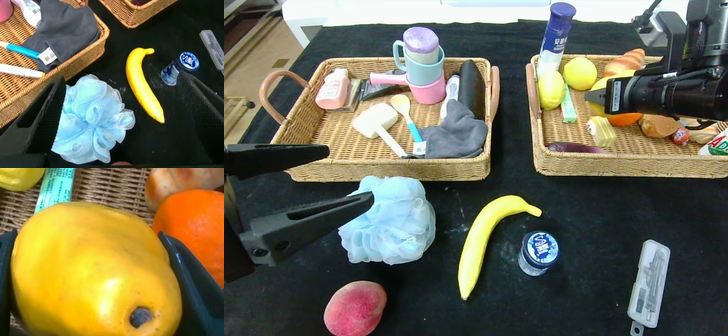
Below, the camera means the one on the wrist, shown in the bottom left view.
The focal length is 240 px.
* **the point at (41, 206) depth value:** 0.200m
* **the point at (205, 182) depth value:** 0.191m
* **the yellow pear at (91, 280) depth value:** 0.072m
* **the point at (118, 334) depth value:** 0.070m
